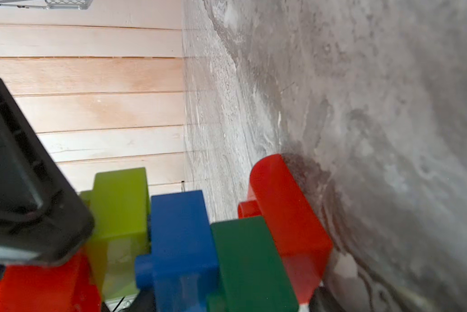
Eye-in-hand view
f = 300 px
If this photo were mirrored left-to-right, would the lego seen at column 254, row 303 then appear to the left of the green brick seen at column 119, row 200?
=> Yes.
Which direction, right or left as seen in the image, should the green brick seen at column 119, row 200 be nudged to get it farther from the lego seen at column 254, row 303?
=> Left.
